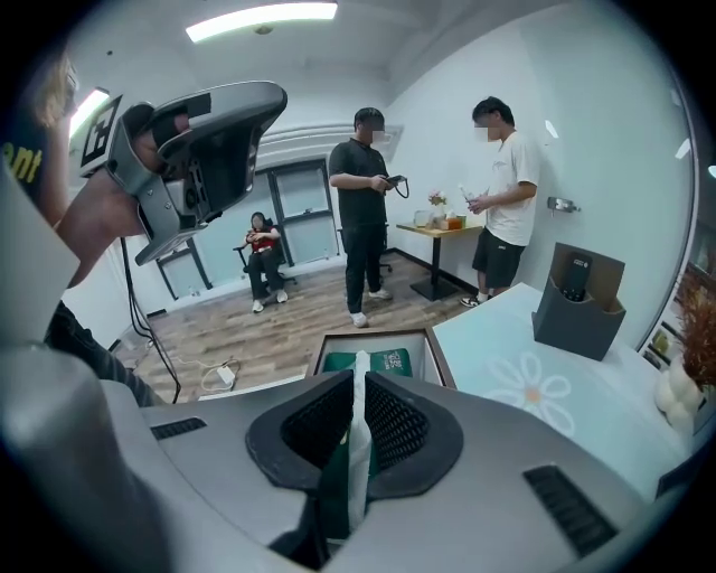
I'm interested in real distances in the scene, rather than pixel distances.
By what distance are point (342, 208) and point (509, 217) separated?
1.148 metres

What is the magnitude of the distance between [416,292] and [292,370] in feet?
4.818

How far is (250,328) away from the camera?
1623 millimetres

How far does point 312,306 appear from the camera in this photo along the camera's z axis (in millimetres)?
1893

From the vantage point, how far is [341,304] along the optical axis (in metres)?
1.853

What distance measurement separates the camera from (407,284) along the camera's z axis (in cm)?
203.4

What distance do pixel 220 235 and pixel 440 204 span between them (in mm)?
3229

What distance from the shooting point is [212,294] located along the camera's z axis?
2441 mm

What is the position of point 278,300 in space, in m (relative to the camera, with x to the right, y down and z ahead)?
(-1.040, 0.212, 2.040)

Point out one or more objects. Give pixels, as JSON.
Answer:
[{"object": "open container", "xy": [371, 337]}, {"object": "thin green-and-white packet", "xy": [356, 471]}]

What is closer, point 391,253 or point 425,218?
point 425,218

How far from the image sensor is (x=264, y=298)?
6.740ft

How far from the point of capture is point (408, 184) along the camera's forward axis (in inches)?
86.40

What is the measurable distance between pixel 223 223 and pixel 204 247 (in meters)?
0.574

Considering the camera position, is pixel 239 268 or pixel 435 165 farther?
pixel 239 268

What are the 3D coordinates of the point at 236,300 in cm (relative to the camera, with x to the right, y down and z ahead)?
(-185.2, 25.0, 222.6)

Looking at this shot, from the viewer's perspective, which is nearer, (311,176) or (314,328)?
(314,328)

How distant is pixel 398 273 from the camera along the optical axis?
233.8cm
